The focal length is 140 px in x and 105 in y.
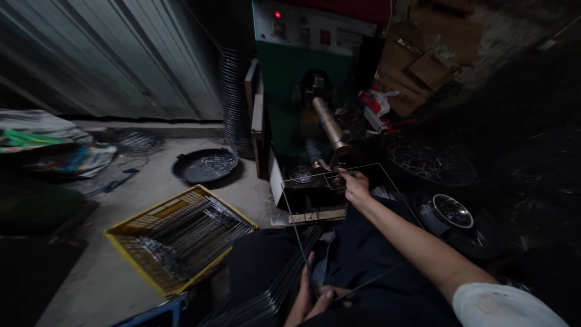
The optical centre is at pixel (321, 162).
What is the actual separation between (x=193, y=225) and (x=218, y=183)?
20.28 inches

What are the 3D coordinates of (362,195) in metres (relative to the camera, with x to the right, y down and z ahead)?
(0.096, 0.103, 0.337)

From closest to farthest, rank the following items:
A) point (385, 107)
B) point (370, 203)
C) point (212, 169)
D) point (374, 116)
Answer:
point (370, 203)
point (374, 116)
point (385, 107)
point (212, 169)

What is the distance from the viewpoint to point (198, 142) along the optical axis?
1.251m

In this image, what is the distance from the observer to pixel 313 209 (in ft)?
2.838

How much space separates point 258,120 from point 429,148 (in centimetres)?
79.5

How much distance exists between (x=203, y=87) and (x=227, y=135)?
16.84 inches

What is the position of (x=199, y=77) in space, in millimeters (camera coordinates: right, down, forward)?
(-762, -702, 885)

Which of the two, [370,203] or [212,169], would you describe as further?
[212,169]

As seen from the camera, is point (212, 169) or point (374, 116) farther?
point (212, 169)

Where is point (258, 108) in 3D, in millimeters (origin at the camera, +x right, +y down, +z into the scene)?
(-191, -215, 425)

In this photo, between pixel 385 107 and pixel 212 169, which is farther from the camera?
pixel 212 169

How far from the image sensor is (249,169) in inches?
44.86

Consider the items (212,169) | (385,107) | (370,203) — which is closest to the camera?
(370,203)

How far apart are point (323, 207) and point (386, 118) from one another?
35.69 inches

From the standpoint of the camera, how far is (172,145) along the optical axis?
119.3 cm

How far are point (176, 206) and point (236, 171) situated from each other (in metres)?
0.452

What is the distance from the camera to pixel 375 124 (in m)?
0.472

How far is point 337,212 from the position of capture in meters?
0.870

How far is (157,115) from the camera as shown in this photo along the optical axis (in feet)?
3.469

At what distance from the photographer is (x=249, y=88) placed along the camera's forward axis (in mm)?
467

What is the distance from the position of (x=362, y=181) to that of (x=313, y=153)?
0.907 feet

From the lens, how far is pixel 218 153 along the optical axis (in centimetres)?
117.3
